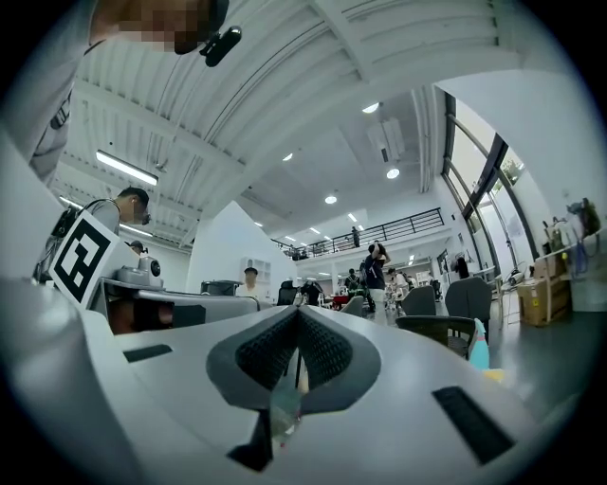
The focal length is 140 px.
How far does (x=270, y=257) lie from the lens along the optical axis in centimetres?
477.9

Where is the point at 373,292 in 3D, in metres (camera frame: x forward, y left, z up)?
(2.174, -1.198, -0.961)

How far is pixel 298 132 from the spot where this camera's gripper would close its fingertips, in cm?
159.9

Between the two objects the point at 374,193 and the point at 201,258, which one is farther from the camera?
the point at 374,193

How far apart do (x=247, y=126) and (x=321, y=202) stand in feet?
20.36

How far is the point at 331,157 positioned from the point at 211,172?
4.30 m

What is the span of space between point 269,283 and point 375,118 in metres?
6.01

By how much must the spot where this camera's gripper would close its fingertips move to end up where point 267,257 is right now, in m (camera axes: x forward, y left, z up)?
(4.523, 1.127, -0.670)

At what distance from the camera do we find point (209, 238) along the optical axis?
2768 mm

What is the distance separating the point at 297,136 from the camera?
1315 mm

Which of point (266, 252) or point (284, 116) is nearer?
point (284, 116)

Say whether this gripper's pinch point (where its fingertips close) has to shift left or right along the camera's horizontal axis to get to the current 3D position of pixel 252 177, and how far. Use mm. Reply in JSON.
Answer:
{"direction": "left", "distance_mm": 668}

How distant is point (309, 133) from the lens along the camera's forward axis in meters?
1.28

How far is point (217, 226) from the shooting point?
120.89 inches

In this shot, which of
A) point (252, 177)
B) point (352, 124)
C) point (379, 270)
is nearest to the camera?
point (252, 177)

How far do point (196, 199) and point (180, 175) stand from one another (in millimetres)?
676

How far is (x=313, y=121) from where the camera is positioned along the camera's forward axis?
116.2 centimetres

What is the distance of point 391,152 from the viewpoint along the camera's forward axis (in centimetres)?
409.3

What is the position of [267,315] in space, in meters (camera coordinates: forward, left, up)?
(0.087, 0.023, -0.054)

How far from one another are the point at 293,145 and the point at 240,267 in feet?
10.07

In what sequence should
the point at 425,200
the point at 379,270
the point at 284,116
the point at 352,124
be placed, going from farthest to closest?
the point at 425,200 → the point at 352,124 → the point at 379,270 → the point at 284,116

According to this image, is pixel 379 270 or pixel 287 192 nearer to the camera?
pixel 379 270

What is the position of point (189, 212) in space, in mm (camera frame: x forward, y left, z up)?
(2659, 2492, 502)

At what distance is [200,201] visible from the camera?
2.56 meters

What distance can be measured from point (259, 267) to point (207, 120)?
3.66 meters

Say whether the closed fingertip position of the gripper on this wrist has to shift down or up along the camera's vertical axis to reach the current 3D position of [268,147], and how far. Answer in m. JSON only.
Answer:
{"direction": "up", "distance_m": 1.085}

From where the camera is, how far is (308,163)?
5.12 m
